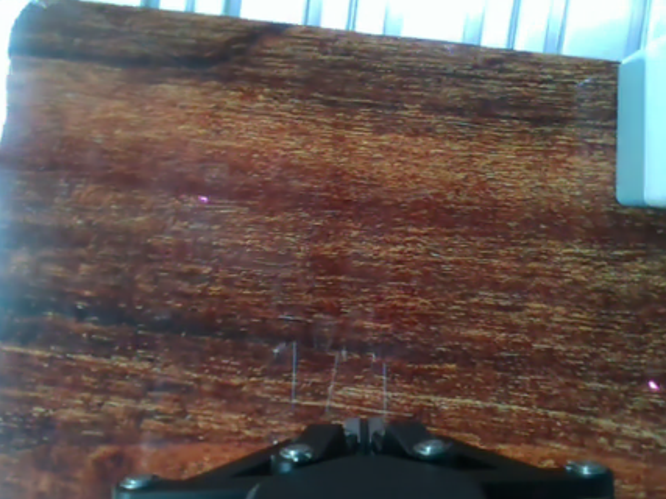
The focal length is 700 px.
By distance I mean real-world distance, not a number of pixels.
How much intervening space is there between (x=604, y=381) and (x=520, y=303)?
0.186 feet

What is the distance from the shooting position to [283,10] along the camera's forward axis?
1.137ft

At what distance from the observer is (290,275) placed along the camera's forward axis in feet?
1.154

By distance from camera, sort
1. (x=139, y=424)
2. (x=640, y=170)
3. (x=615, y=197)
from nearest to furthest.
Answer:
(x=640, y=170), (x=615, y=197), (x=139, y=424)

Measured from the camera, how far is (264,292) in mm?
353

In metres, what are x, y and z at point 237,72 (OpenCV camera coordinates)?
(-0.047, -0.087, 0.348)

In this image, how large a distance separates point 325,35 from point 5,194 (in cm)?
17.6

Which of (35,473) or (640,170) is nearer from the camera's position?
(640,170)

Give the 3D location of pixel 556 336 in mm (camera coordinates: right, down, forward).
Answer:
(111, 43, 345)

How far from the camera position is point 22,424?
36.6 centimetres

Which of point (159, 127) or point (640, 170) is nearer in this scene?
point (640, 170)

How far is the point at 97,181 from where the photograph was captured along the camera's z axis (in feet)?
1.170

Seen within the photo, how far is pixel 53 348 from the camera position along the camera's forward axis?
0.363m

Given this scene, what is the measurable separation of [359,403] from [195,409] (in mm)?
82

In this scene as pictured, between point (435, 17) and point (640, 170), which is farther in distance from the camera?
point (435, 17)

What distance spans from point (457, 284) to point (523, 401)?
0.067 metres

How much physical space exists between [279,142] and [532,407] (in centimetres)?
18.2

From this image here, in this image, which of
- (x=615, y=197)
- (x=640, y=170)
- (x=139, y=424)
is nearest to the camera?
(x=640, y=170)

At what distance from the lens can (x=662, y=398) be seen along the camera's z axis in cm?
34.2

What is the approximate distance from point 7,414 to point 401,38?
27.1 centimetres

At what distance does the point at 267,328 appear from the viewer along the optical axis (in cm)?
35.4

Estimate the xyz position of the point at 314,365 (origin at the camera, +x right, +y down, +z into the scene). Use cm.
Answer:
(-0.9, 5.8, 35.4)

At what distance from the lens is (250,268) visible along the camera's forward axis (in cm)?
35.3
